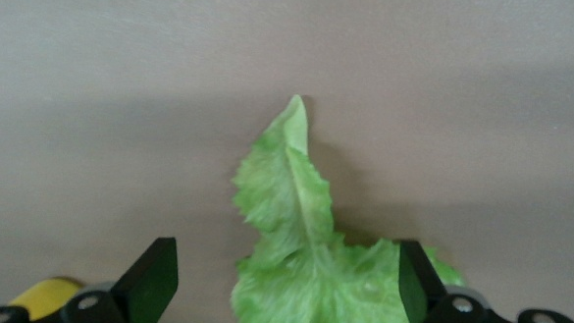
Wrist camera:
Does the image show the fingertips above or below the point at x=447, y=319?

The fingertips appear above the point at x=447, y=319 in the image.

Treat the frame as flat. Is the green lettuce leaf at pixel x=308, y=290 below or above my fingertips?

In the frame, the green lettuce leaf at pixel x=308, y=290 is below the fingertips.

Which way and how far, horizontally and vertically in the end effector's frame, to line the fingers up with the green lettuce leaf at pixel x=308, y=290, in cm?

Go 1 cm to the right and 4 cm down.

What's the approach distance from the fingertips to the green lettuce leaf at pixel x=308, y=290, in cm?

3 cm more.

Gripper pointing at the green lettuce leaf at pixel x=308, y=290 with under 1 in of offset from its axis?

no

